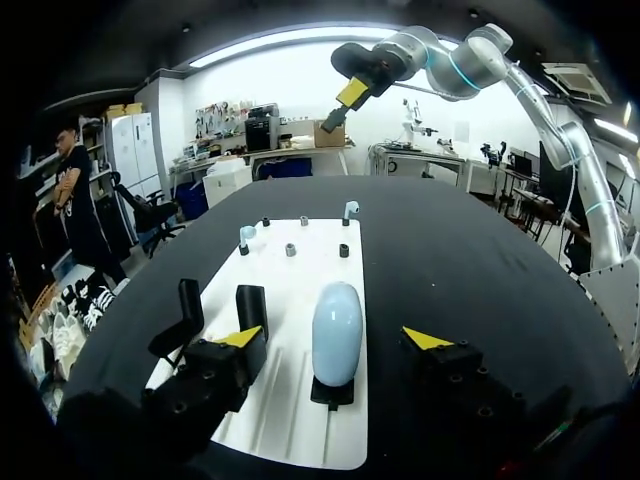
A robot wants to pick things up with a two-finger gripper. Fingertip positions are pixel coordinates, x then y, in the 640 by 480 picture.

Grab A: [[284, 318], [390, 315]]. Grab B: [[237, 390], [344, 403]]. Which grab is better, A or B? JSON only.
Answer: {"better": "A", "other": "misses"}

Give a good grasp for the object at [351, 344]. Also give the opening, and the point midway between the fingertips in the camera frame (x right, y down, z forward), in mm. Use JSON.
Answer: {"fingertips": [[294, 348], [380, 356]], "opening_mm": 45, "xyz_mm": [1, 53, 100]}

